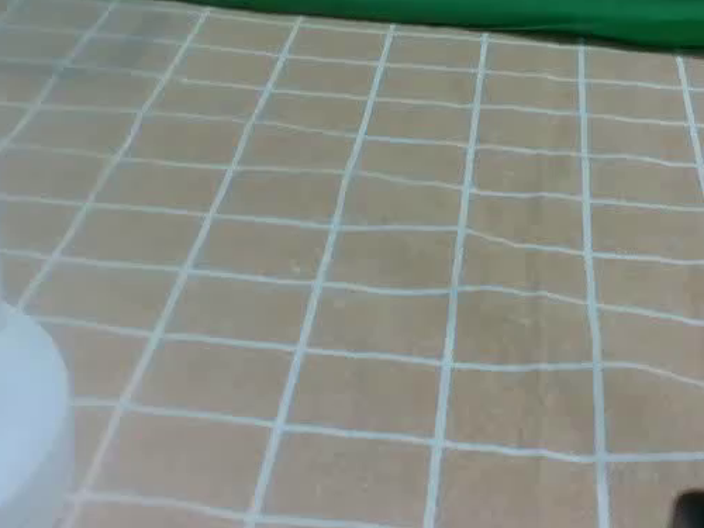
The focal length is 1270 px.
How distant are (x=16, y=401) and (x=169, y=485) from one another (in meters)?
0.050

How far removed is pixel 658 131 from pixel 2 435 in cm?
34.0

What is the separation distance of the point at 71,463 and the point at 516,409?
137 mm

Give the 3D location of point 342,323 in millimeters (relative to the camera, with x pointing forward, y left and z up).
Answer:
(440, 3, -20)

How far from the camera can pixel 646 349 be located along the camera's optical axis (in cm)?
42.9

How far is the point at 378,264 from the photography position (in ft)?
1.552

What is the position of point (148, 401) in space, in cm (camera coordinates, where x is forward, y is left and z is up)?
(40.0, 6.3, -4.3)

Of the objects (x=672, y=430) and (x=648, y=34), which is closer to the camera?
(x=672, y=430)

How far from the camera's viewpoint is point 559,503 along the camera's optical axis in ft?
1.201

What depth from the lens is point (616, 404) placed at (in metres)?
0.404

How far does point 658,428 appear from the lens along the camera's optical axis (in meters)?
0.394

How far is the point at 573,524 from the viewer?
1.179 feet

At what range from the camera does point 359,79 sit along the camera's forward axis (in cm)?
61.5

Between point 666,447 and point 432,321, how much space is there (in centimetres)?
9.4

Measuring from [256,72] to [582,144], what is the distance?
16.3cm

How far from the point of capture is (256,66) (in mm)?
623

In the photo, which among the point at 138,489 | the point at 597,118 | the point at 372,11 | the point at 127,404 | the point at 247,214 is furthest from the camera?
the point at 372,11

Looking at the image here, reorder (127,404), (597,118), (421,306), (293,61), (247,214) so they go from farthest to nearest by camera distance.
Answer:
1. (293,61)
2. (597,118)
3. (247,214)
4. (421,306)
5. (127,404)

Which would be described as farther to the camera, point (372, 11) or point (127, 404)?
point (372, 11)

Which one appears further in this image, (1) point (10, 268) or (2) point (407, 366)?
(1) point (10, 268)

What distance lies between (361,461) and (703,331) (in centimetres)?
13.6

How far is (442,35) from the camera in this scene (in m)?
0.663

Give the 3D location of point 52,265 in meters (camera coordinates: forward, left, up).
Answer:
(0.463, 0.107, 0.000)
